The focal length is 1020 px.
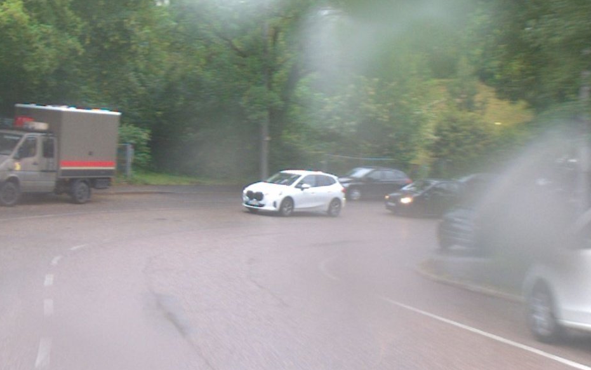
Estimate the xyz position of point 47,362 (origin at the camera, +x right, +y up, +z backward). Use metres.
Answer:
(-2.03, -1.38, -8.40)

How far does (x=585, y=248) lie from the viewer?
31.0 feet

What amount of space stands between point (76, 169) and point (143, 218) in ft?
17.3

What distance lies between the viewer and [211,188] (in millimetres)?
43712

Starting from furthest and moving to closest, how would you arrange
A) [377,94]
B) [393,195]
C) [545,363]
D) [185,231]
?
[377,94]
[393,195]
[185,231]
[545,363]

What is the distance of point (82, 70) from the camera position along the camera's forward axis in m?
45.3

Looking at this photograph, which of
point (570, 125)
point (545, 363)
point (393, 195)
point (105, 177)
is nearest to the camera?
point (545, 363)

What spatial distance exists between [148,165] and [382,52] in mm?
12836

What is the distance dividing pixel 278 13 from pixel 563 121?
81.5 feet

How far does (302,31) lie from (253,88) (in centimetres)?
309

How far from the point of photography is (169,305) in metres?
11.9

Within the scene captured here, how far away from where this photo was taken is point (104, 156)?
35566mm

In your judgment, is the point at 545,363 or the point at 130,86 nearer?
the point at 545,363

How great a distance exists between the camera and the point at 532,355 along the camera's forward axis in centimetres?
892

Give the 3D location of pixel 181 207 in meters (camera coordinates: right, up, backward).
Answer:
(-3.88, -0.73, -34.73)

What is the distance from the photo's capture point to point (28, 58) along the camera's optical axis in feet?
105

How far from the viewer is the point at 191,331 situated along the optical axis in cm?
1021

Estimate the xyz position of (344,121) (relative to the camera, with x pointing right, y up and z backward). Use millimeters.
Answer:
(2664, 3279, -55751)

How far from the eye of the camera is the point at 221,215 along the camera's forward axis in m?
33.4

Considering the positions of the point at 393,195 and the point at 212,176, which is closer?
the point at 393,195

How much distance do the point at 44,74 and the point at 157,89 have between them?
16.0 metres

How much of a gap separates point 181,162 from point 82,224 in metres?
25.5

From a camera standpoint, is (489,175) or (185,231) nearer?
(185,231)
